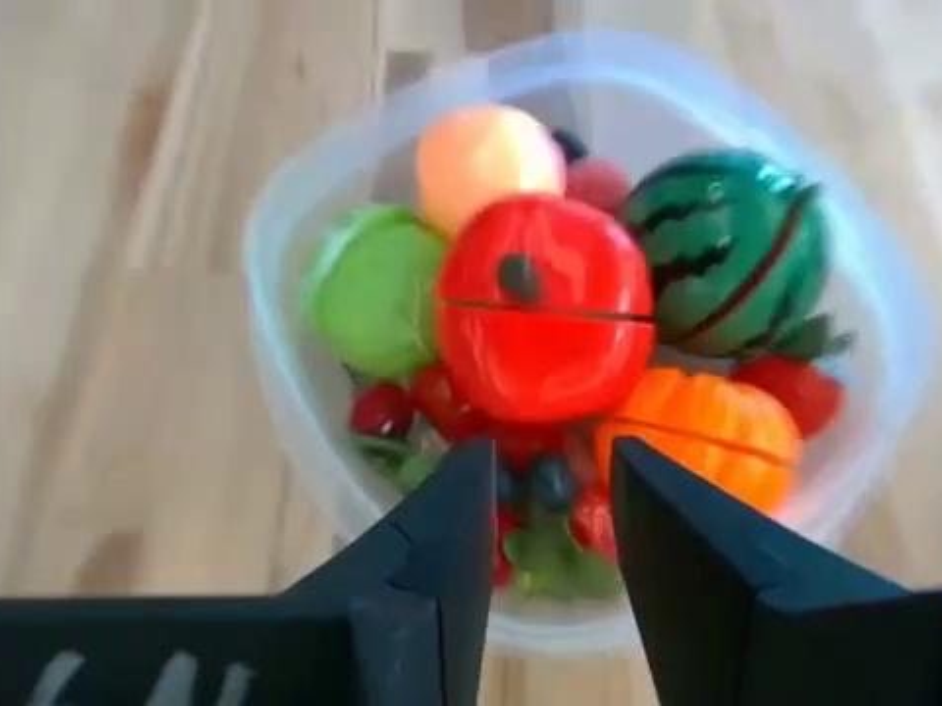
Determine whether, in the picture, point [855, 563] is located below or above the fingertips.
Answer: Below.
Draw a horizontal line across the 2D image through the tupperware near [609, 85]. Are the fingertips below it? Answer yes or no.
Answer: Yes.
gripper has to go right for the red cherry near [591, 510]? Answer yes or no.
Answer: Yes.
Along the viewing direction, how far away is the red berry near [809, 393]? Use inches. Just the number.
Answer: 6.1
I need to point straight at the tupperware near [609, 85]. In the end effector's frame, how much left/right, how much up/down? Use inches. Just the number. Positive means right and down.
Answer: (1.0, -2.6)
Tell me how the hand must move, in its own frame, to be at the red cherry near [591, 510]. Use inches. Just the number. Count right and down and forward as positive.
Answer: (0.4, 1.3, 1.4)
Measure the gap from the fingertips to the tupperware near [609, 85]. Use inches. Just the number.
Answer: 6.1
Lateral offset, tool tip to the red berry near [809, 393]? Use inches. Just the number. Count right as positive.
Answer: 2.6
